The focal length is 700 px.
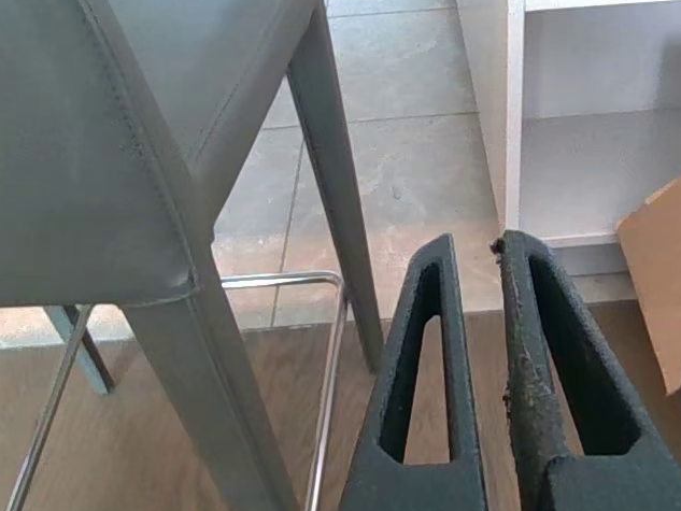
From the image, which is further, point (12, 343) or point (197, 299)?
point (12, 343)

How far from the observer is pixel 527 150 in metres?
1.09

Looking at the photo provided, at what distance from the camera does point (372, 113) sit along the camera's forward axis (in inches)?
58.33

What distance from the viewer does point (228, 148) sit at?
1.184 ft

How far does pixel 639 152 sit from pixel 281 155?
69.3cm

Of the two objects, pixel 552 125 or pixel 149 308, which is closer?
pixel 149 308

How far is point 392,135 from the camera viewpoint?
1.41 m

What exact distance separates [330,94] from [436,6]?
1.26 meters

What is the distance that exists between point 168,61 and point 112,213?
175mm

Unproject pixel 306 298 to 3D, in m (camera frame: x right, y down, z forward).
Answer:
(-0.050, 0.067, 1.080)

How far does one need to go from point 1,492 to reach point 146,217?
764 mm

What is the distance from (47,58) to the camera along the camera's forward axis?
0.25 meters

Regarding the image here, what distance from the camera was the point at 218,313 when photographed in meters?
0.36

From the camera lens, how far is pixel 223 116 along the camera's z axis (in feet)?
1.20

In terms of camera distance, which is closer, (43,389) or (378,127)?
(43,389)

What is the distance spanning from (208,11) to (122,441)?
629mm

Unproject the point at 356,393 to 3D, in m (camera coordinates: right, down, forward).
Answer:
(0.024, 0.186, 0.933)

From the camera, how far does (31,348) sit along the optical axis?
1.09 metres

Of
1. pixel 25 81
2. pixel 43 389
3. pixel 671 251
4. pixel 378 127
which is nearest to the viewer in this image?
pixel 25 81

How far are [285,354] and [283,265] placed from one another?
19.7cm

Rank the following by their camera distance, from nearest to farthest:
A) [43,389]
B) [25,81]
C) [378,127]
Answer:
1. [25,81]
2. [43,389]
3. [378,127]

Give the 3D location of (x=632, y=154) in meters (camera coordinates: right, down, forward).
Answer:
(0.454, -0.158, 1.036)

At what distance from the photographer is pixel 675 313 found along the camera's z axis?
2.343ft
